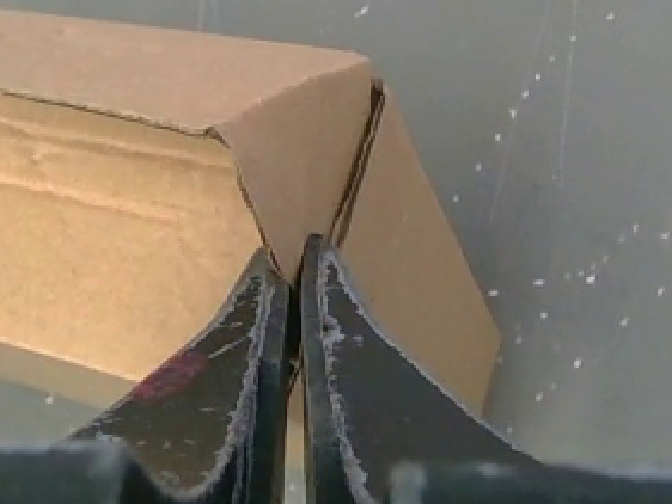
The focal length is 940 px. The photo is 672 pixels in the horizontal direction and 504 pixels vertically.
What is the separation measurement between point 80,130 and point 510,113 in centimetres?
20.8

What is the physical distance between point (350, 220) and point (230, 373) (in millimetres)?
70

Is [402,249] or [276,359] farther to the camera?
[402,249]

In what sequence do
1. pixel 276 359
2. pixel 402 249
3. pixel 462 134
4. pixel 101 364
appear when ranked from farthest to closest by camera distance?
pixel 462 134 → pixel 402 249 → pixel 101 364 → pixel 276 359

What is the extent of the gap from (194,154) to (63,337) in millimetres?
39

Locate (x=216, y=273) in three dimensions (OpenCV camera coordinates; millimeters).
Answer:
(-20, 3, 159)

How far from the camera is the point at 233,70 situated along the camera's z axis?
151 mm

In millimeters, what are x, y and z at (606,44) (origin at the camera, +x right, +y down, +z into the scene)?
(101, -78, 344)

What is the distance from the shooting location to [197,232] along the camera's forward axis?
163 millimetres

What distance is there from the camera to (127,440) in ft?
0.259

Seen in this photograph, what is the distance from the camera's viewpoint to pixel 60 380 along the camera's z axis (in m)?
0.182

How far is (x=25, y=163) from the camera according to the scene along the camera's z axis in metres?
0.178

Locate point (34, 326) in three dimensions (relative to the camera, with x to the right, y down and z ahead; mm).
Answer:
(-53, 13, 167)

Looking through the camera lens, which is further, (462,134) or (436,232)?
(462,134)

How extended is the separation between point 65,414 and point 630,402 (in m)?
0.206

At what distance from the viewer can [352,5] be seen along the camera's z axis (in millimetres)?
380

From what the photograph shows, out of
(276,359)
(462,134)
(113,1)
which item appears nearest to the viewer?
(276,359)

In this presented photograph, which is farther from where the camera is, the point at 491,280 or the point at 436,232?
the point at 491,280

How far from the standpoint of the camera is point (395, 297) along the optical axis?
197mm

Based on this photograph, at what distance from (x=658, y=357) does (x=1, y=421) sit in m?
0.246

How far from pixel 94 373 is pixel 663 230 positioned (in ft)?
0.726

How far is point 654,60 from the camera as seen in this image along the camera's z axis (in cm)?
33.7

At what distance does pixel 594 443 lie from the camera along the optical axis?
310 mm
